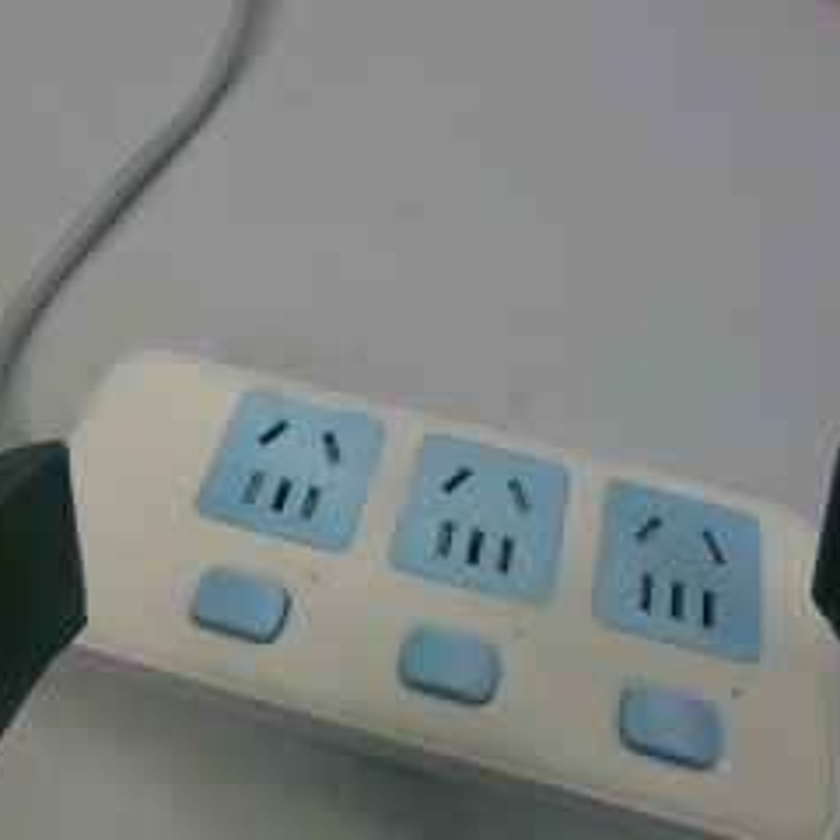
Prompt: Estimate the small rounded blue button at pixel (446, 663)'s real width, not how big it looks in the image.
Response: about 0.012 m

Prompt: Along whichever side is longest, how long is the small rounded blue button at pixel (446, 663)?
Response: about 0.018 m

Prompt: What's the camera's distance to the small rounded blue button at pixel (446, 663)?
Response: about 0.145 m

